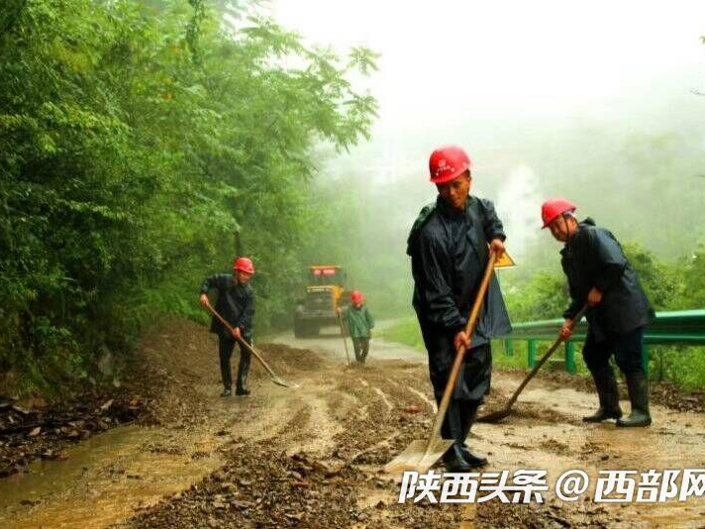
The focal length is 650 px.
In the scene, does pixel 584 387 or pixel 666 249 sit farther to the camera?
pixel 666 249

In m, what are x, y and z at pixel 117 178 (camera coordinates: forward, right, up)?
(8.45, -3.05, 1.11)

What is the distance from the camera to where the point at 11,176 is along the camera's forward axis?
6.85 m

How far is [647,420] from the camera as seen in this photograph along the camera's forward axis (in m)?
6.07

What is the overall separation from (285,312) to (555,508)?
104ft

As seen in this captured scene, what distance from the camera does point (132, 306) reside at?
10.3 m

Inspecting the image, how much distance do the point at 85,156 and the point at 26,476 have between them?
4.18 m

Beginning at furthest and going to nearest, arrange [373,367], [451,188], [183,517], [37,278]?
[373,367] → [37,278] → [451,188] → [183,517]

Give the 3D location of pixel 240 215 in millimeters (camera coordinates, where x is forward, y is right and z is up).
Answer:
(18147, -3123, 1362)

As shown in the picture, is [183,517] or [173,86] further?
[173,86]

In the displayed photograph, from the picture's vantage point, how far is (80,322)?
9.29 metres

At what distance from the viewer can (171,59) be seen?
33.4 feet

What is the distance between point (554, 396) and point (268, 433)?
13.9ft

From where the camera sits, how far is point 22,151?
6923 mm

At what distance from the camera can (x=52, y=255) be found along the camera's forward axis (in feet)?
26.0

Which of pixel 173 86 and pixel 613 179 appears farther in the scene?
pixel 613 179

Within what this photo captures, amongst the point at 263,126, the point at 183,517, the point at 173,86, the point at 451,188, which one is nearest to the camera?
the point at 183,517

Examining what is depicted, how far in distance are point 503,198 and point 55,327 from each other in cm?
5296

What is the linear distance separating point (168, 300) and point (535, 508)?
10518 millimetres

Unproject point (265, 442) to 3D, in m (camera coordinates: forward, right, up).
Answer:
(5.98, -0.79, -1.63)

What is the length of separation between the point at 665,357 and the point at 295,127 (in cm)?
1153

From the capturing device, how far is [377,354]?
2094cm

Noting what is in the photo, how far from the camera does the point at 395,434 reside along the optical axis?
589cm
